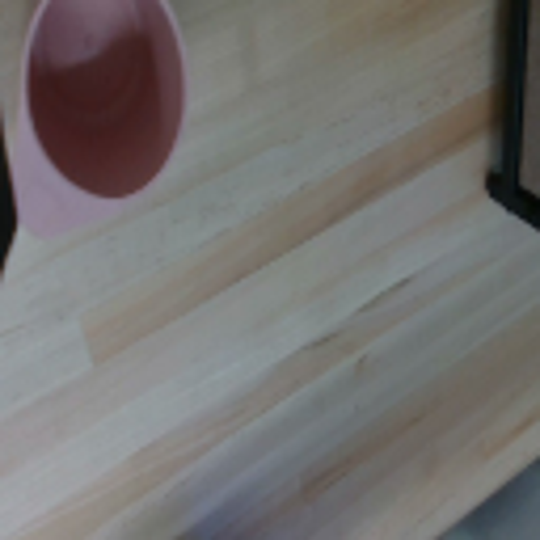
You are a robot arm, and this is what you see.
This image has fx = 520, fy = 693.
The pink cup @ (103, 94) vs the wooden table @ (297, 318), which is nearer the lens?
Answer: pink cup
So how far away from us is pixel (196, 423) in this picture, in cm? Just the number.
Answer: 47.0
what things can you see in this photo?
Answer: a pink cup, a wooden surface, part of a black-framed object at the right edge, and a dark thing at the left edge.
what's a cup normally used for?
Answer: it's normally used for holding drinks.
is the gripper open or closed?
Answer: can't tell, since no gripper fingers are clearly visible in the photo.
